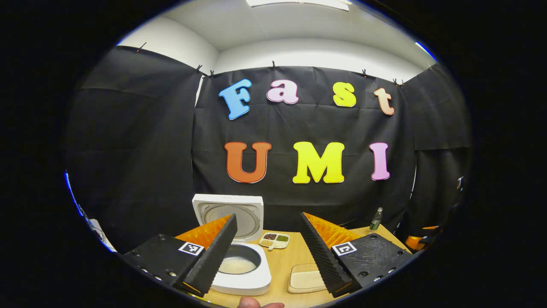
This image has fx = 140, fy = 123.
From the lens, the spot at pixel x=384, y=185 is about 0.69 meters away.
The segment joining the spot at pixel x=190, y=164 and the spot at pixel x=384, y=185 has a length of 1.34 meters.
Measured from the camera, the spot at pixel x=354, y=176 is 0.75 meters away.
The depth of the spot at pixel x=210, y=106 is 0.87 meters.
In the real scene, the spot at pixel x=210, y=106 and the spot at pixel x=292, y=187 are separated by 0.86 meters, point to point.
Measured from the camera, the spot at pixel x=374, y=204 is 0.69 meters away.
